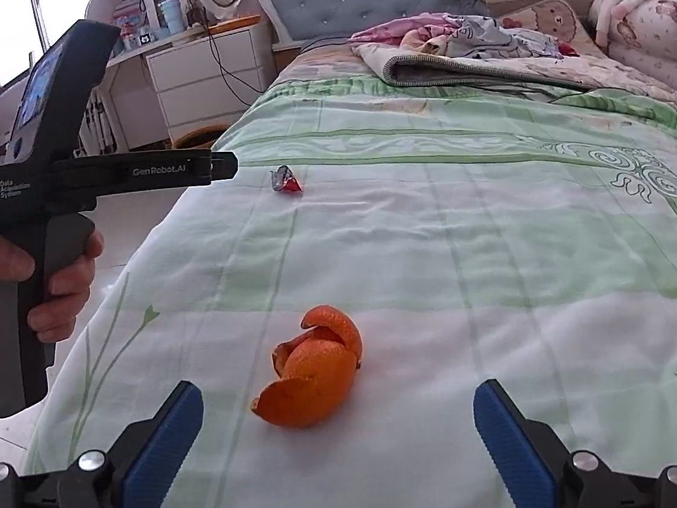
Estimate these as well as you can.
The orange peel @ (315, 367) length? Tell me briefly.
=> End to end, the orange peel @ (315, 367) spans about 6.6 cm.
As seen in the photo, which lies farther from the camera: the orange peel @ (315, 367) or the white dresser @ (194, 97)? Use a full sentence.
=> Between the orange peel @ (315, 367) and the white dresser @ (194, 97), the greater distance from the camera belongs to the white dresser.
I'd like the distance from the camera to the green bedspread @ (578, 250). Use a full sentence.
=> The z-distance from the camera to the green bedspread @ (578, 250) is 25.8 cm.
